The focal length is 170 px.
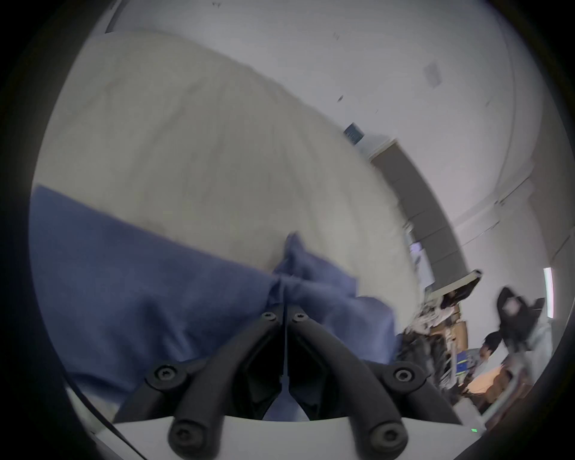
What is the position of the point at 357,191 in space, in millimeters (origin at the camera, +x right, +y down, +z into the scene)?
(222, -124, 506)

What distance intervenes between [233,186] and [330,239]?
16.9 centimetres

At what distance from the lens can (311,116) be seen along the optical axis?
64.5 cm

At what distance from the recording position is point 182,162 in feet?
0.464

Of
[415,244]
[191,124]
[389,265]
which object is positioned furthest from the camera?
[415,244]

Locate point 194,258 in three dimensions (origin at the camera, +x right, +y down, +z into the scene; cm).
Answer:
(-6.9, 2.0, 11.4)

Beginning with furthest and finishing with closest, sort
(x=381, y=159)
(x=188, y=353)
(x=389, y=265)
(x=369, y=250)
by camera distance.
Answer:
(x=381, y=159) > (x=389, y=265) > (x=369, y=250) > (x=188, y=353)

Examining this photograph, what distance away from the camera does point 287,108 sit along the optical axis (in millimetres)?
457

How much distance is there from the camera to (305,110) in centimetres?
64.1

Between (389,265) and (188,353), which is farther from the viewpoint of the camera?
(389,265)

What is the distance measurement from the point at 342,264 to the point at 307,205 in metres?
0.110

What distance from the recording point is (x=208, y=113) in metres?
0.196

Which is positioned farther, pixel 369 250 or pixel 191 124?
pixel 369 250

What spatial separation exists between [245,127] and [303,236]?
20.1 centimetres

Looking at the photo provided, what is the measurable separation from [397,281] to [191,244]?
1.800ft

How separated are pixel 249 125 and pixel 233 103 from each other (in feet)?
0.236

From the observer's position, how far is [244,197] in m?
0.181

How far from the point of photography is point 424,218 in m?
0.858

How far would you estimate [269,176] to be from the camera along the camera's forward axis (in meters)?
0.226

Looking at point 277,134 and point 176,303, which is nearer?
point 176,303

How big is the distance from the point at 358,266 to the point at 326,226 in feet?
0.345

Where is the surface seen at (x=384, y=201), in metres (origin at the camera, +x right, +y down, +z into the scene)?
(0.518, -0.158, 0.805)

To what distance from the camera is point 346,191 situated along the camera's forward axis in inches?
16.66
